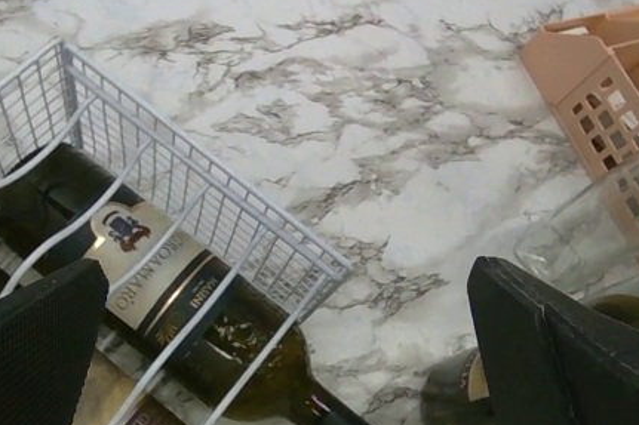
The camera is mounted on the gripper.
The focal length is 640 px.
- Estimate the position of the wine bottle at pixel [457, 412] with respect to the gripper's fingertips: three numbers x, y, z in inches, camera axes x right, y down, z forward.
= (4.0, 5.1, 11.1)
